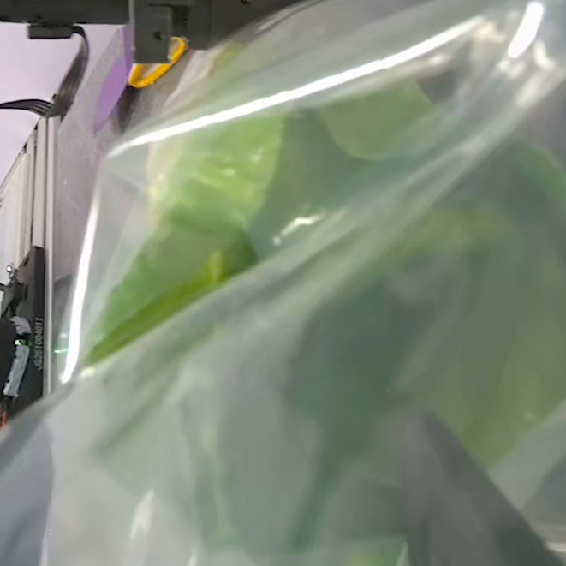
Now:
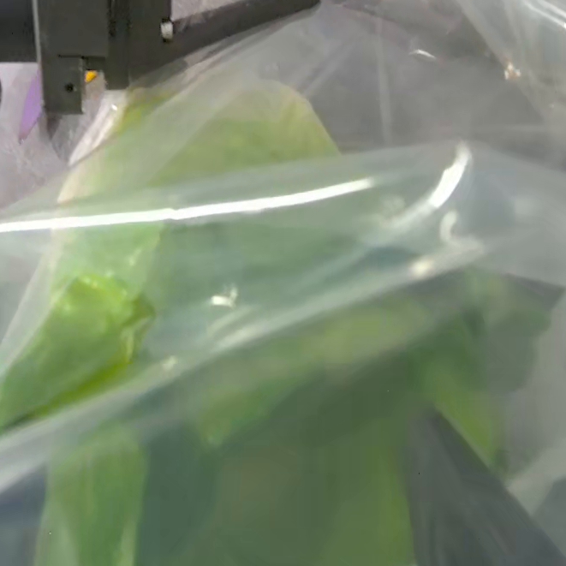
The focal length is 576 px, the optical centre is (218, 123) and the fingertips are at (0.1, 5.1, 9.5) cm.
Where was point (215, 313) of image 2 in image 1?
[301, 230]
